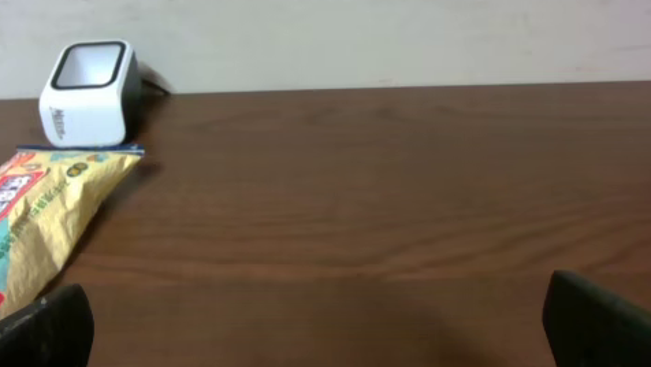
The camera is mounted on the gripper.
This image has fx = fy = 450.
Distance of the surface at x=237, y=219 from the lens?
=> About 37.9cm from the camera.
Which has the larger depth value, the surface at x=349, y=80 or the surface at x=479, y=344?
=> The surface at x=349, y=80 is more distant.
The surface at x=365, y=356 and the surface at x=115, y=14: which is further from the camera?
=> The surface at x=115, y=14, it's more distant.
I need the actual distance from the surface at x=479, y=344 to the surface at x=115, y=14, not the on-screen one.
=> Straight line: 54.6cm.
